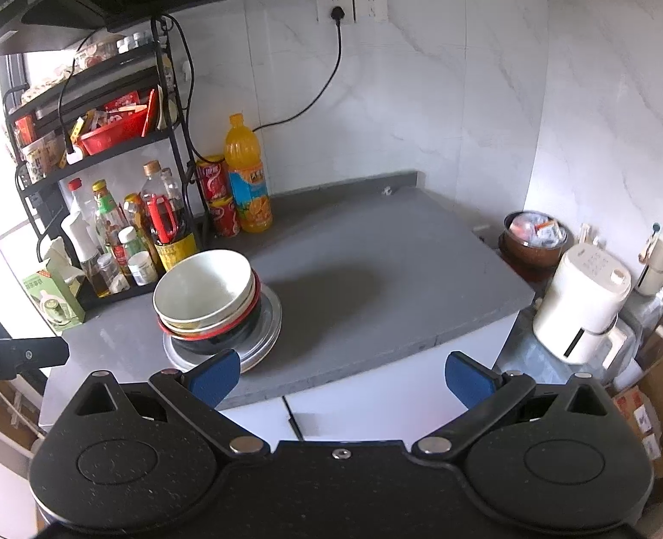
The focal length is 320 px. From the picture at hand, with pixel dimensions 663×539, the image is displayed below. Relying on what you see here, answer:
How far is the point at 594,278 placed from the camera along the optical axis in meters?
0.528

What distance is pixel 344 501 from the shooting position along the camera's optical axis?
1.64 inches

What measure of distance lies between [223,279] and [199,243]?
5.68 inches

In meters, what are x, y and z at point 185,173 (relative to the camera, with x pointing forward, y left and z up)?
(0.586, 0.299, 0.197)

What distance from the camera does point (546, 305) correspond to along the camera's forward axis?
674 mm

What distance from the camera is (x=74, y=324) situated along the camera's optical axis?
53.2 cm

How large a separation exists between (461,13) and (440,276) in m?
0.722

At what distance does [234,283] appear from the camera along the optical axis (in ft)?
1.539

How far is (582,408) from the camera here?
0.064 metres

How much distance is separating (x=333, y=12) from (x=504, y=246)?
837 mm

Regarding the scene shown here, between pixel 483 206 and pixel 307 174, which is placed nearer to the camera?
pixel 307 174

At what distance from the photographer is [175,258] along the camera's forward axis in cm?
58.0

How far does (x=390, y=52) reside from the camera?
25.35 inches

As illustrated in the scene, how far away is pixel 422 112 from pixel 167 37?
659mm

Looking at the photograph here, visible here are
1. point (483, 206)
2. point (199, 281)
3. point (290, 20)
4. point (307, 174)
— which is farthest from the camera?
point (483, 206)

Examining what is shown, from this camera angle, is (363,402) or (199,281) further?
(363,402)

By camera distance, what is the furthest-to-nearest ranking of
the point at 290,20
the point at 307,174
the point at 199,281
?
1. the point at 307,174
2. the point at 290,20
3. the point at 199,281

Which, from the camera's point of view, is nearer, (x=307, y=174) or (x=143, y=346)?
(x=143, y=346)

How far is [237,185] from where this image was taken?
2.190ft

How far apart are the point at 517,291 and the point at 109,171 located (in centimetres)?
92.2

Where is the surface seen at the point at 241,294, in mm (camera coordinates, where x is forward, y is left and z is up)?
(394, 114, -31)

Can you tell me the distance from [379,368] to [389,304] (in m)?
0.111

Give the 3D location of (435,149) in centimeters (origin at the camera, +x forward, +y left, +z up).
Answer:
(84.9, -29.8, 34.9)
